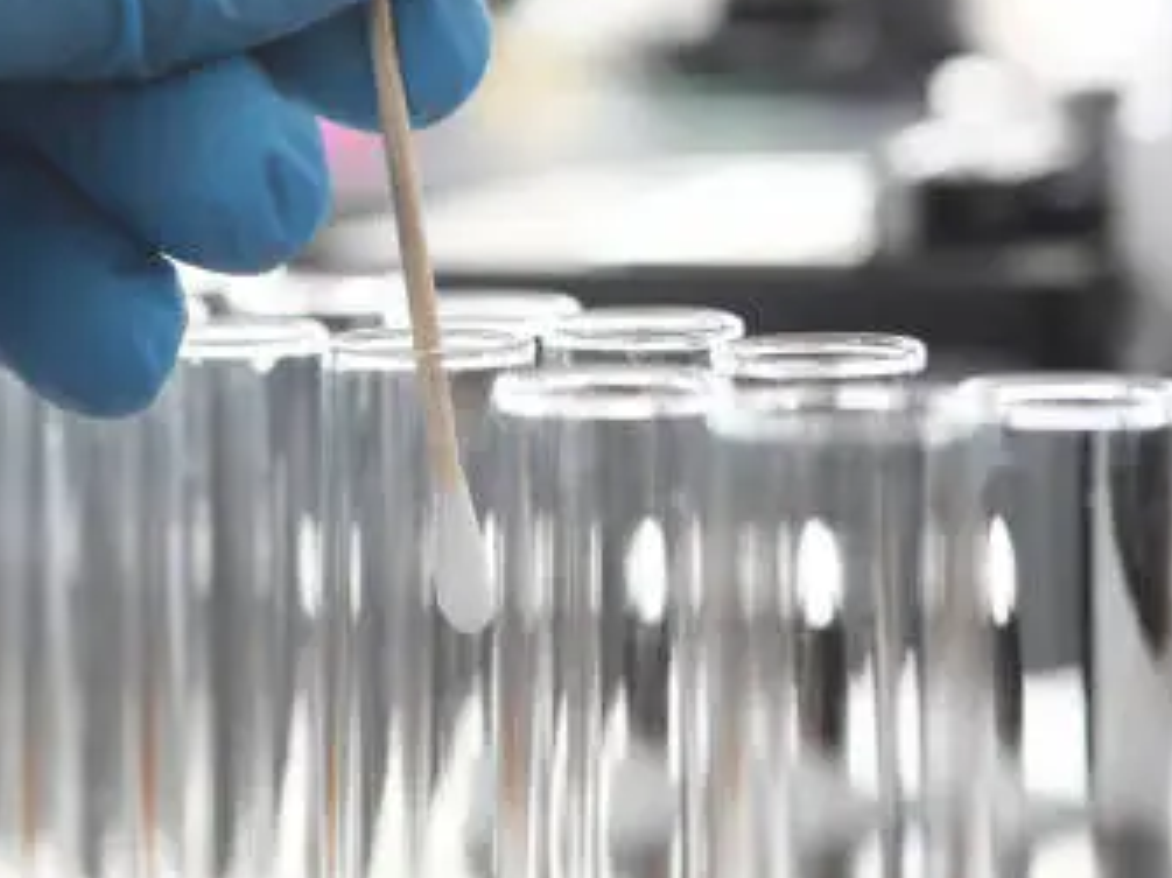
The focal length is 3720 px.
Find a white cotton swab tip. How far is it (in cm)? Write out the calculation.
Position in the image: (460, 561)
Edges: (449, 487), (474, 634)
Size in pixels = √((474 - 449)² + (634 - 487)²) = 149 px
Actual size ≈ 1.1 cm
Depth = focal length × actual size / size in pixels = 3720 × 1.1 / 149 = 27.5 cm
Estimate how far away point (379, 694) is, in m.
0.275
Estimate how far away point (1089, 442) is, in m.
0.260
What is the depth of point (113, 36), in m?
0.267
